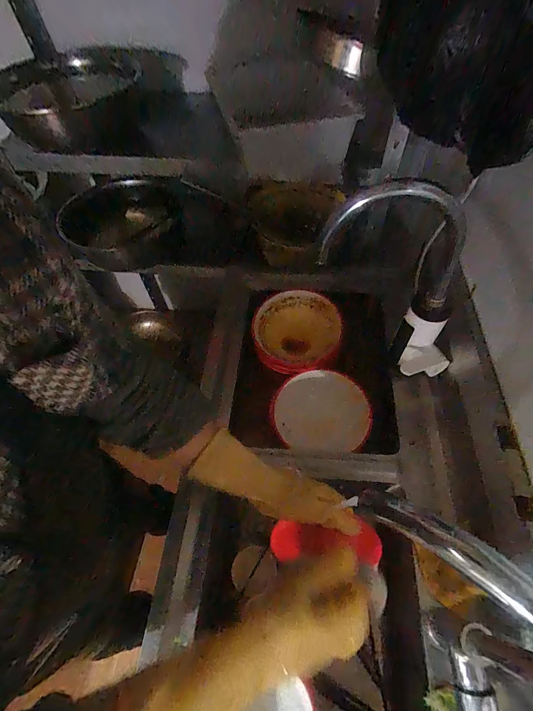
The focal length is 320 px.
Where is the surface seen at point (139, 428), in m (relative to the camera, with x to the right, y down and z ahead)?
(-0.148, 0.089, 0.380)

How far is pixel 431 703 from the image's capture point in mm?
347

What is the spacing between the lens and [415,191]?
39.2cm

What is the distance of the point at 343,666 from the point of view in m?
0.52

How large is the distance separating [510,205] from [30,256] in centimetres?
54.6

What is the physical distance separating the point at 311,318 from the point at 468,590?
0.58 m

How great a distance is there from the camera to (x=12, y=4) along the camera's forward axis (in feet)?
2.94

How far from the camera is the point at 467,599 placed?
1.300 feet

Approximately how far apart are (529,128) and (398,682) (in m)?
0.82

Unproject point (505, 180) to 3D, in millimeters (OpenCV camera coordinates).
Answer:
(297, -212, 413)

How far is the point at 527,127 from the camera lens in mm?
331

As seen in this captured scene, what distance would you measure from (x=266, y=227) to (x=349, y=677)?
0.86 metres

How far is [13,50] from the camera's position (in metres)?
0.94

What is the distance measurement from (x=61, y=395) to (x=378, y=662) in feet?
2.25

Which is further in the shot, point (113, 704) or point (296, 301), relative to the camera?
point (296, 301)

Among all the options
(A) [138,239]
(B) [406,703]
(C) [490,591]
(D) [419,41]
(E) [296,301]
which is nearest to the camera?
(C) [490,591]

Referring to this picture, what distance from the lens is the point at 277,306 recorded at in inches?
31.08

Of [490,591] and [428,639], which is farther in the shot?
[428,639]

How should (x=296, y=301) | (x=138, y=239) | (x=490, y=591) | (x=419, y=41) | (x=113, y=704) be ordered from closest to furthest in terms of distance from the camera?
(x=490, y=591), (x=419, y=41), (x=113, y=704), (x=296, y=301), (x=138, y=239)

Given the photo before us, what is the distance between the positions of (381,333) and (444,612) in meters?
0.56

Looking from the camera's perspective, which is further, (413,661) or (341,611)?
(413,661)

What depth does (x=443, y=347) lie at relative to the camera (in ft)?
1.85

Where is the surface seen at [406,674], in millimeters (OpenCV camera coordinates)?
(249, 570, 512)
